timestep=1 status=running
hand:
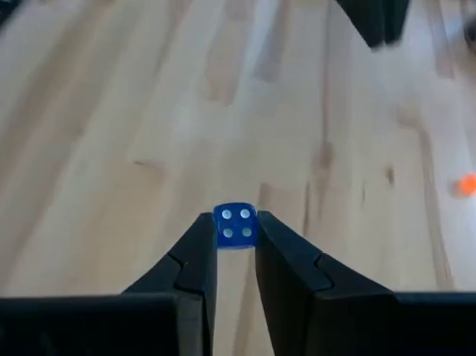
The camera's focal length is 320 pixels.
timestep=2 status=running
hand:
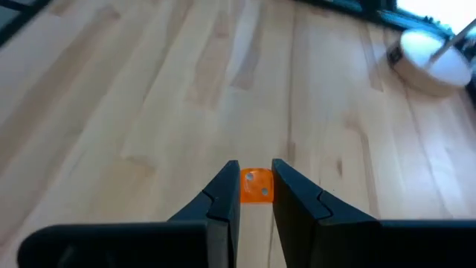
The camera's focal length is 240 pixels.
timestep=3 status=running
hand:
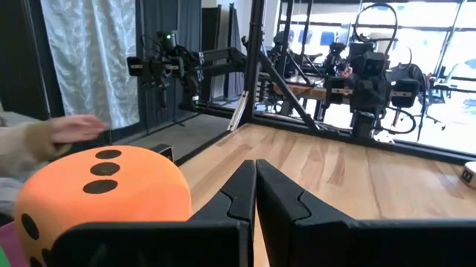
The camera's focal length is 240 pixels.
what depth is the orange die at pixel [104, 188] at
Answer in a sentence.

The distance from the camera to the orange die at pixel [104, 188] is 133 mm.

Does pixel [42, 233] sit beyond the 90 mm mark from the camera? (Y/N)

Y

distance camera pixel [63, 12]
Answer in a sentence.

The depth of pixel [63, 12] is 1920 mm.

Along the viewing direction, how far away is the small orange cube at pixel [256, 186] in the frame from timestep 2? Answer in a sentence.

The small orange cube at pixel [256, 186] in the frame from timestep 2 lies at roughly 97 mm from the camera.

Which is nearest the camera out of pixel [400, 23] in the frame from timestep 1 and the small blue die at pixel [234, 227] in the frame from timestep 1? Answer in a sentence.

Of pixel [400, 23] in the frame from timestep 1 and the small blue die at pixel [234, 227] in the frame from timestep 1, the one in front from the camera's view is the small blue die at pixel [234, 227] in the frame from timestep 1.

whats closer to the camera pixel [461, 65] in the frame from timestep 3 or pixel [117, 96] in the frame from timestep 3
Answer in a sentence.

When pixel [461, 65] in the frame from timestep 3 and pixel [117, 96] in the frame from timestep 3 are compared by distance to the camera, the closer is pixel [117, 96] in the frame from timestep 3.

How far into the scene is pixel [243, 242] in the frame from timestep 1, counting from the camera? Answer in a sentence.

In camera coordinates, pixel [243, 242] in the frame from timestep 1 has a depth of 104 mm.

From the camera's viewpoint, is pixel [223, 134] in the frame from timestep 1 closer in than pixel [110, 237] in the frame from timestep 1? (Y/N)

N

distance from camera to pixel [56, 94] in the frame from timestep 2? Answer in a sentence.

The distance between the camera and pixel [56, 94] in the frame from timestep 2 comes out to 280 mm.

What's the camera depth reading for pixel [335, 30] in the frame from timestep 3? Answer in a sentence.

Measured from the camera, pixel [335, 30] in the frame from timestep 3 is 4205 mm away.

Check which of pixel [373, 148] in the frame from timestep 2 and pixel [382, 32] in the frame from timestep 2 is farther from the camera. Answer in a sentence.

Between pixel [373, 148] in the frame from timestep 2 and pixel [382, 32] in the frame from timestep 2, the more distant from the lens is pixel [382, 32] in the frame from timestep 2.

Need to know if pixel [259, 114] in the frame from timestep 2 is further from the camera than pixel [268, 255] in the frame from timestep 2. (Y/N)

Y

